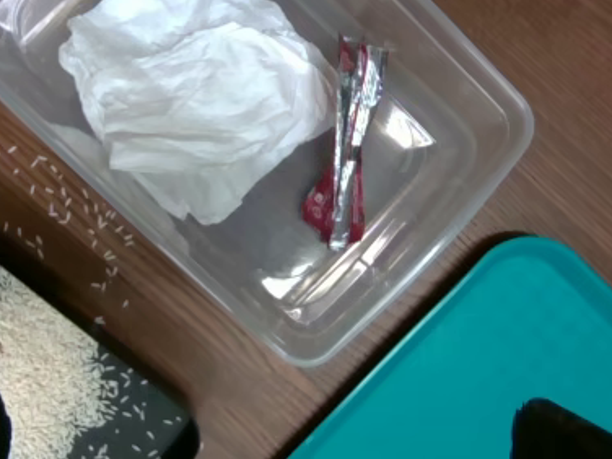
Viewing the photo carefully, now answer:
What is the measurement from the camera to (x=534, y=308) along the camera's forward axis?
0.398m

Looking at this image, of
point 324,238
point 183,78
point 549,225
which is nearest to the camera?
point 183,78

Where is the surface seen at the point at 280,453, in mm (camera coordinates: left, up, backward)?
(19, -161, -378)

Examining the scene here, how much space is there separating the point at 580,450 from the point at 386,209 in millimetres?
304

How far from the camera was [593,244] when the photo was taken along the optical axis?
0.405m

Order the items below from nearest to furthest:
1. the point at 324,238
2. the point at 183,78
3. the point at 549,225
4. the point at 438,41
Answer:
the point at 438,41, the point at 183,78, the point at 324,238, the point at 549,225

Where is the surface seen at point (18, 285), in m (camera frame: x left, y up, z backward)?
(0.194, -0.038, -0.342)

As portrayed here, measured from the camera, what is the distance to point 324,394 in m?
0.381

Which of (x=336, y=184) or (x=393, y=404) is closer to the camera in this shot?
(x=336, y=184)

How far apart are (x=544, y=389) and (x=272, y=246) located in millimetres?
228

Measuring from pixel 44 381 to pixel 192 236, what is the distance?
0.143 m

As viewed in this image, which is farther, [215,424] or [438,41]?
[215,424]

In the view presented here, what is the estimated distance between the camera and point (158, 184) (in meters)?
0.320

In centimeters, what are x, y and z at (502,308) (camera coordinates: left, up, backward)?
(-14.1, -5.7, -39.5)

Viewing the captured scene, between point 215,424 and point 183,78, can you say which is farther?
point 215,424

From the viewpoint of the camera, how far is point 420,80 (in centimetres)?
35.4

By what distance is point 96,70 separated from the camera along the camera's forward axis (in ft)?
1.063

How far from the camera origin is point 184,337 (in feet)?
1.201

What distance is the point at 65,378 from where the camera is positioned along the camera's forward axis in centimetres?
35.1

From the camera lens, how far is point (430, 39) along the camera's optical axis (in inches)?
11.31

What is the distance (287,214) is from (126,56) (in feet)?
0.483

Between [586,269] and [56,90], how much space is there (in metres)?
0.387

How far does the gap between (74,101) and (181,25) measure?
0.089m
